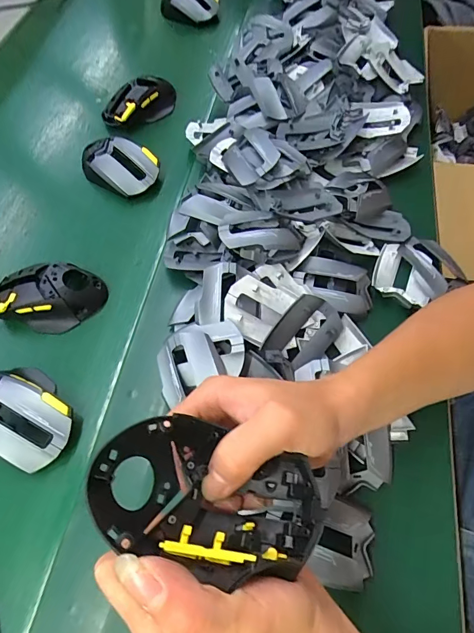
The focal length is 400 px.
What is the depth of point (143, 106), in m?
0.55
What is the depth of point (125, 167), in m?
0.48
